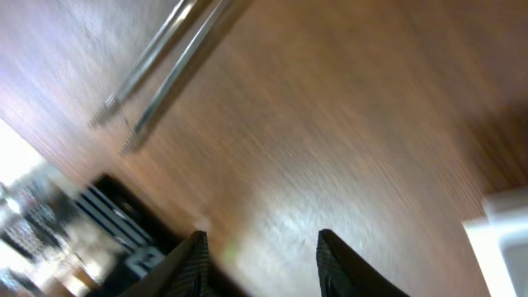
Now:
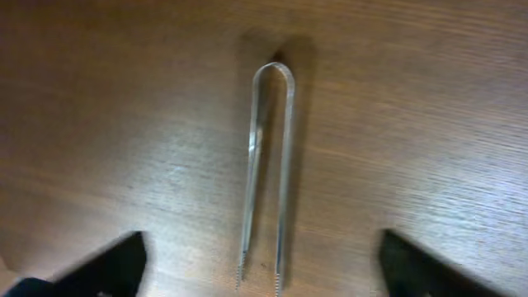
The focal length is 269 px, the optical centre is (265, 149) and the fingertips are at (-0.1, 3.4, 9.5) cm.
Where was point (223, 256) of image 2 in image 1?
[95, 90]
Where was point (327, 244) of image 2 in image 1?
[189, 134]
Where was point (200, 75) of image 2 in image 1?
out of view
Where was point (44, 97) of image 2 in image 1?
out of view
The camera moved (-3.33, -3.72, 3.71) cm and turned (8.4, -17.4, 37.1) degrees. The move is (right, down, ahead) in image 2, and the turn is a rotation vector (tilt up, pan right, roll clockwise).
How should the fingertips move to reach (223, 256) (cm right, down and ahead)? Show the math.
In image 1: (95, 90)
Lens distortion: small
Corrected for the turn = (95, 90) rotated by (-8.4, 17.4, -37.1) degrees = (199, 209)
Parallax in y = 209 − 256 = -47 px
Pixels from centre = 209 − 149 = 60 px
Depth = (focal length × move down − pixels from centre × move ahead) ÷ parallax = (269 × (-3.72) − 60 × 3.71) ÷ (-47) = (-1000.68 − 222.6) ÷ (-47) = -1223.28 ÷ (-47) = 26.0 cm
Right of the camera = (x − centre x) × depth ÷ focal length = (223 − 265) × 26.0 ÷ 269 = -4.1 cm
Down from the camera = (y − centre y) × depth ÷ focal length = (256 − 149) × 26.0 ÷ 269 = 10.3 cm
From the fingertips = (right, down, depth) − fingertips = (-4.1, 10.3, 26.0) − (-0.1, 3.4, 9.5) = (-4.0, 6.9, 16.5) cm
Is that point where the fingertips would close? no
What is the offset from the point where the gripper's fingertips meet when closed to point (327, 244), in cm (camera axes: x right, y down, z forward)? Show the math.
In image 1: (189, 134)
Lens distortion: small
Corrected for the turn = (189, 134) rotated by (-8.4, 17.4, -37.1) degrees = (285, 193)
Parallax in y = 193 − 244 = -51 px
Pixels from centre = 193 − 149 = 44 px
Depth = (focal length × move down − pixels from centre × move ahead) ÷ parallax = (269 × (-3.72) − 44 × 3.71) ÷ (-51) = (-1000.68 − 163.24) ÷ (-51) = -1163.92 ÷ (-51) = 22.8 cm
Right of the camera = (x − centre x) × depth ÷ focal length = (327 − 265) × 22.8 ÷ 269 = 5.3 cm
Down from the camera = (y − centre y) × depth ÷ focal length = (244 − 149) × 22.8 ÷ 269 = 8.1 cm
From the fingertips = (right, down, depth) − fingertips = (5.3, 8.1, 22.8) − (-0.1, 3.4, 9.5) = (5.4, 4.7, 13.3) cm
Is that point where the fingertips would close? no
